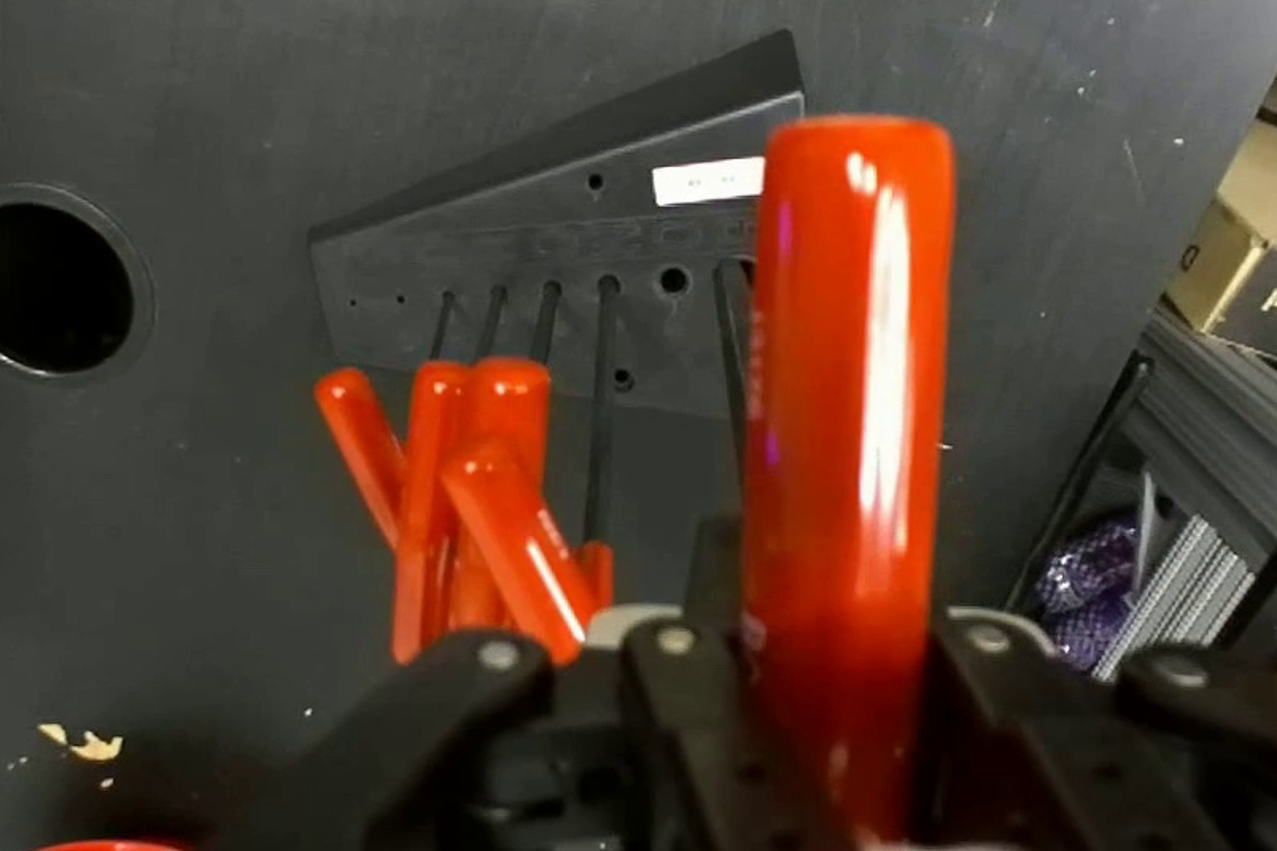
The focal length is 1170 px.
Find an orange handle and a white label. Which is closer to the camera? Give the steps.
Orange handle: pixel (861, 183), depth: about 11.9 cm
White label: pixel (727, 178), depth: about 40.1 cm
Depths: 11.9 < 40.1
Closer to the camera: orange handle
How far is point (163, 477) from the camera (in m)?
0.511
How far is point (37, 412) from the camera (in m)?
0.499
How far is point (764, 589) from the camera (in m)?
0.130
